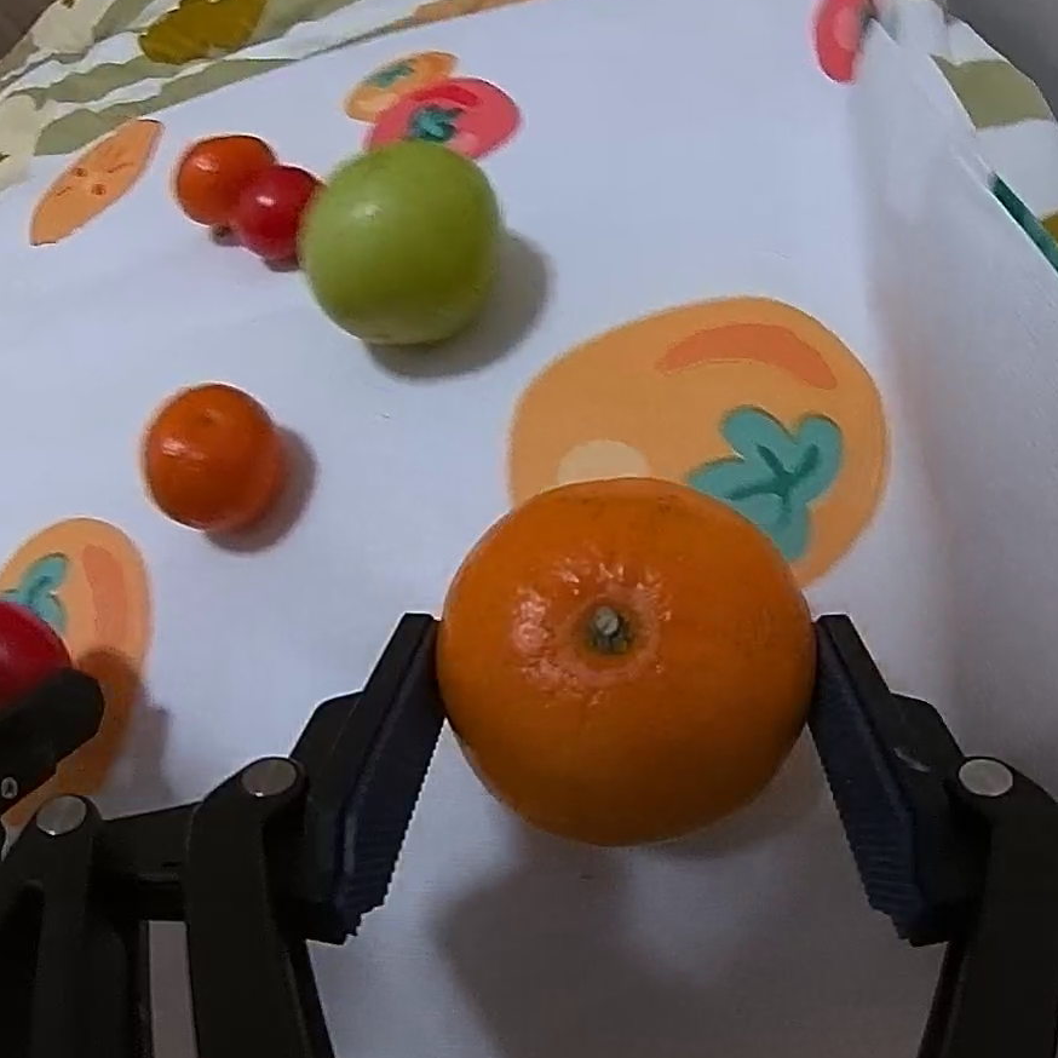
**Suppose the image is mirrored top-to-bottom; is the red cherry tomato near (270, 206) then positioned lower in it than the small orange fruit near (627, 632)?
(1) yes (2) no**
(1)

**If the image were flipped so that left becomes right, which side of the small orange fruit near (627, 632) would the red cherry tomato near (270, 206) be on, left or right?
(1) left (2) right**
(2)

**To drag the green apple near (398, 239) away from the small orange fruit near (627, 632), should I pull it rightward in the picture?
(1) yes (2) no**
(2)

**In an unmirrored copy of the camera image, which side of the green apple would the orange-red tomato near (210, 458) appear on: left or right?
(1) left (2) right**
(1)

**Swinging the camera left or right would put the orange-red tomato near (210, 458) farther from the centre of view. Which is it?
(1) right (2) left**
(1)

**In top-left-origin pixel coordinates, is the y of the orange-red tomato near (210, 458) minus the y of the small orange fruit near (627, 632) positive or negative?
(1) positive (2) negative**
(2)

